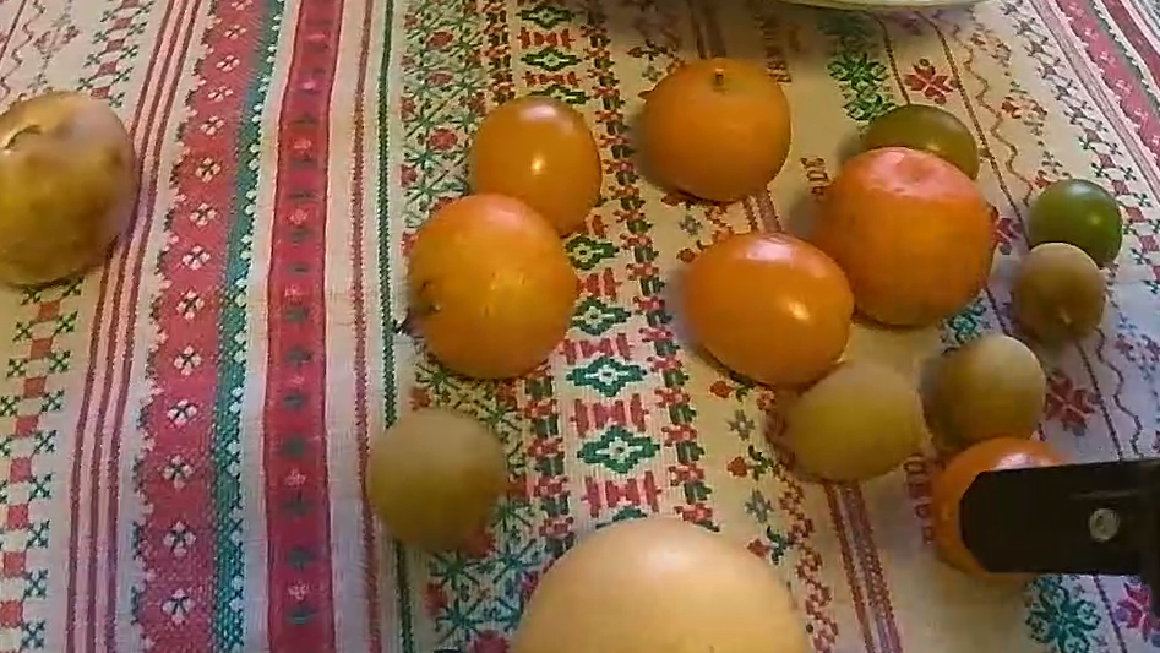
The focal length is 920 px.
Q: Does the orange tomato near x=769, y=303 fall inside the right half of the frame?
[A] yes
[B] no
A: [A] yes
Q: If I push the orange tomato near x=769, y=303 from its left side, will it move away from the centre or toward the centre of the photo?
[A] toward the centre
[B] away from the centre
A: [B] away from the centre
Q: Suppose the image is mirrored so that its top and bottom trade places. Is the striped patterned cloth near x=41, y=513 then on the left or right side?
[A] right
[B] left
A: [B] left
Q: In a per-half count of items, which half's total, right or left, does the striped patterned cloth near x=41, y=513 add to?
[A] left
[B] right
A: [A] left
